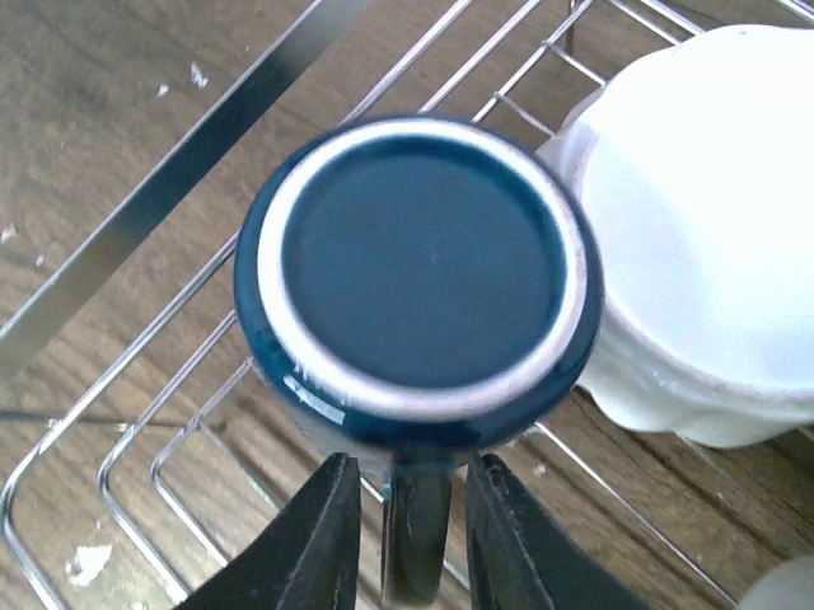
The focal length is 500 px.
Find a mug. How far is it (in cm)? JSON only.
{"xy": [682, 158], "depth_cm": 14.4}
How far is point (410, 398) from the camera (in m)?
0.091
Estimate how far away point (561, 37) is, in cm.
23.2
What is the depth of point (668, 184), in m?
0.144
